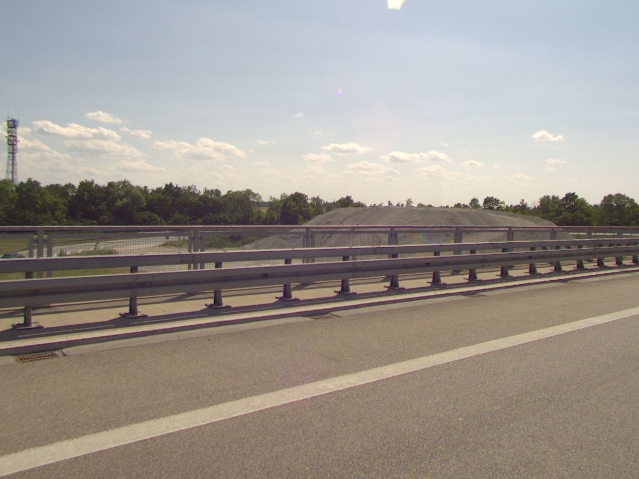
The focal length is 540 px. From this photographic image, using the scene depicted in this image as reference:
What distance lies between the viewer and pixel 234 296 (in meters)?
8.92

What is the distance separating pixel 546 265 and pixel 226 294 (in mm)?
10430

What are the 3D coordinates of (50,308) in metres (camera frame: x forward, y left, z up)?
(7.43, 3.76, -0.92)

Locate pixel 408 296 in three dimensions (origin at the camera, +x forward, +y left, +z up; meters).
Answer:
(9.85, -1.60, -0.98)

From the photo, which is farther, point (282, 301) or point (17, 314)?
point (282, 301)

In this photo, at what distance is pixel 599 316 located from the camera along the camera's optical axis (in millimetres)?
8519

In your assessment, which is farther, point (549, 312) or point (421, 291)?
point (421, 291)

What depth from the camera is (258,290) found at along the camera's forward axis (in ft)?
31.2

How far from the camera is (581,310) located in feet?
29.4

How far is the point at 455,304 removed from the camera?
31.1 ft

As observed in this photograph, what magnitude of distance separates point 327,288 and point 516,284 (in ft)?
15.3

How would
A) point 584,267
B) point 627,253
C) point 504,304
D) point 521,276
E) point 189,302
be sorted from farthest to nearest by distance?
1. point 627,253
2. point 584,267
3. point 521,276
4. point 504,304
5. point 189,302

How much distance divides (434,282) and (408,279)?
54cm

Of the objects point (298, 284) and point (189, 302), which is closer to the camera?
point (189, 302)

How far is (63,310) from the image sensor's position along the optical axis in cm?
741

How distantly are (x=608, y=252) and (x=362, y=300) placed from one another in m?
10.4

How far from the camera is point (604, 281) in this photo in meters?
13.3

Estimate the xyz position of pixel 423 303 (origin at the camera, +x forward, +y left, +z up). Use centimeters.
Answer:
(944, -179, -107)

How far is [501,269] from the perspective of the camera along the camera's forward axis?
14.3 metres

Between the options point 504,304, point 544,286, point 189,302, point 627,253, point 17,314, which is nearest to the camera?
point 17,314

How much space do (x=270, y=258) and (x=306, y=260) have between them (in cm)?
189

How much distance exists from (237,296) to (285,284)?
0.84m

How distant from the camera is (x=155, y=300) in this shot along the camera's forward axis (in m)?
8.26
